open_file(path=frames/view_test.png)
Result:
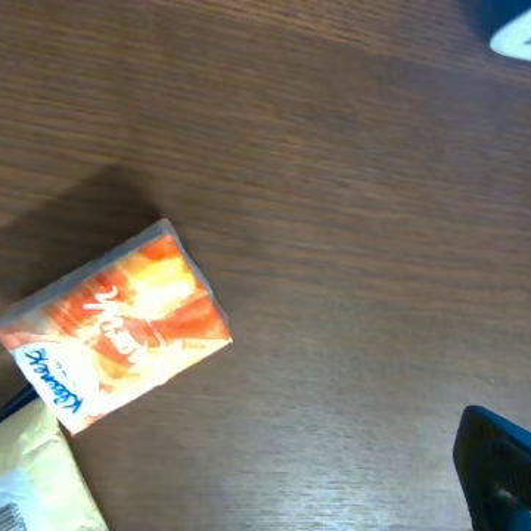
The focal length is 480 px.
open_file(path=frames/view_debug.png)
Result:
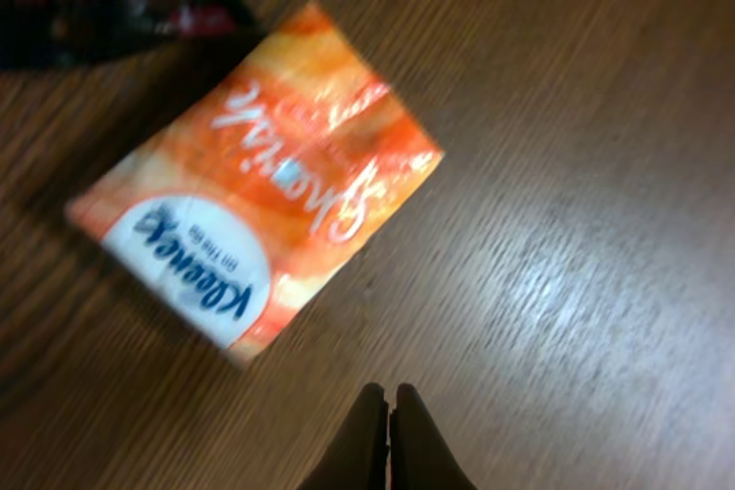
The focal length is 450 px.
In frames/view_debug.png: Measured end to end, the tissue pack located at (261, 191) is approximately 0.073 metres.
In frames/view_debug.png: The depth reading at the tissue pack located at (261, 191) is 0.102 metres.
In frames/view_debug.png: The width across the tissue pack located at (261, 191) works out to 0.050 metres.
